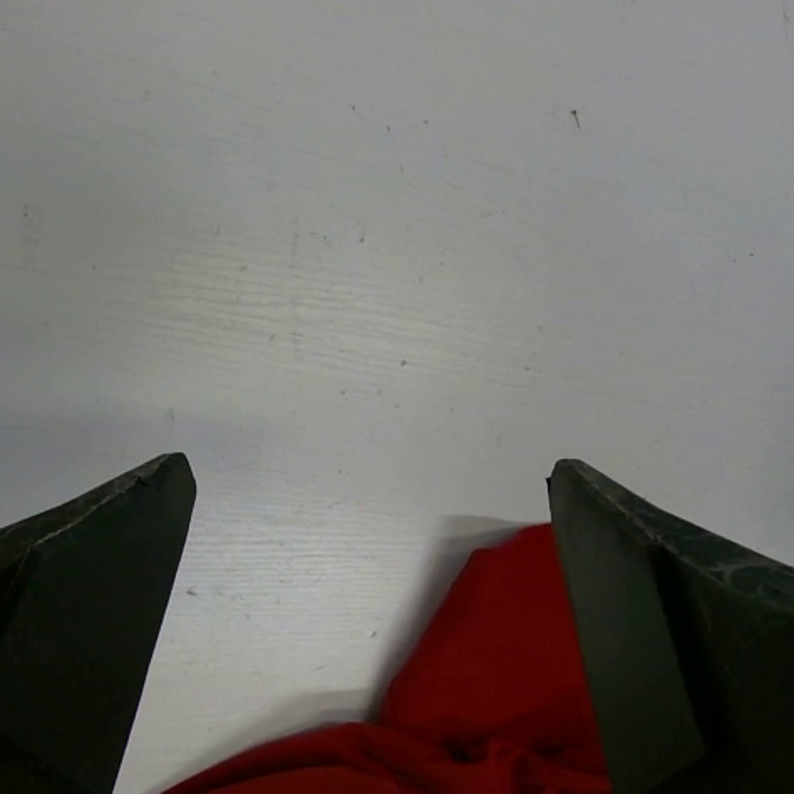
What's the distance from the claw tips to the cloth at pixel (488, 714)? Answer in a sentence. Right now, the cloth is 23.7 cm from the gripper tips.
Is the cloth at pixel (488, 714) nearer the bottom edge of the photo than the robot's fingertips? Yes.
